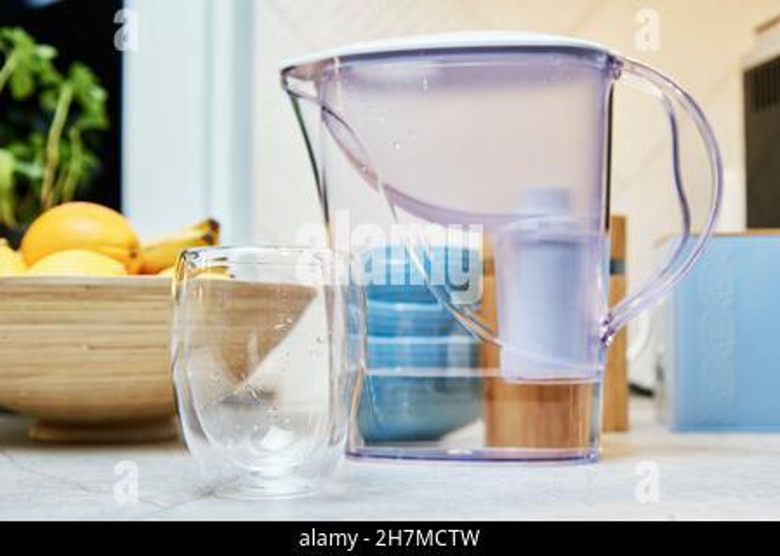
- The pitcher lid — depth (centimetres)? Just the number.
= 102.7
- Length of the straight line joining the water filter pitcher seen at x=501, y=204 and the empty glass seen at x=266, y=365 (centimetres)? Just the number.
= 18.1
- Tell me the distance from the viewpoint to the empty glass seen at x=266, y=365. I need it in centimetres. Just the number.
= 95.2
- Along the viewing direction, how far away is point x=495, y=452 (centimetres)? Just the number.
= 106.1
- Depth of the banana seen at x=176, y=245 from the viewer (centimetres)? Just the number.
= 122.3
